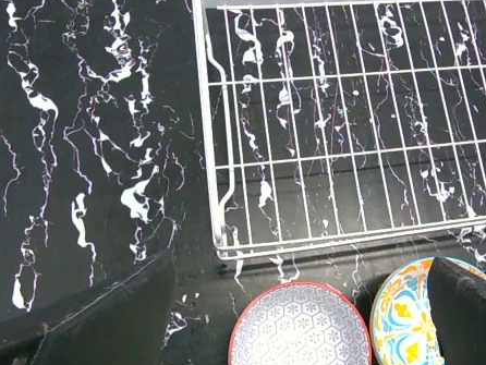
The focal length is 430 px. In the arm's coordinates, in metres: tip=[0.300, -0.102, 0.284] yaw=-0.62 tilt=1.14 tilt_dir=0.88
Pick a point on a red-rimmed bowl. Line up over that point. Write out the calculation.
Red-rimmed bowl: pixel (299, 355)
Going straight down, the gripper lands at: (261, 295)
Gap right in the picture ≈ 0.036 m
Gap up in the picture ≈ -0.049 m
Picture right, in the arm's axes = (cos(yaw), sin(yaw)) = (cos(-0.62), sin(-0.62)) = (0.814, -0.581)
Picture up, in the arm's axes = (-sin(yaw), cos(yaw)) = (0.581, 0.814)
Move = gap right × picture right + gap up × picture up = 0.036 × (0.814, -0.581) + (-0.049) × (0.581, 0.814) = (0.001, -0.061) m
New position = tip + move = (0.300, -0.102) + (0.001, -0.061) = (0.301, -0.163) m
Length of the move = √(0.001² + (-0.061)²) = 0.061 m
Lined up before moving (within 0.02 m)? 0.061 ≥ 0.02, so no
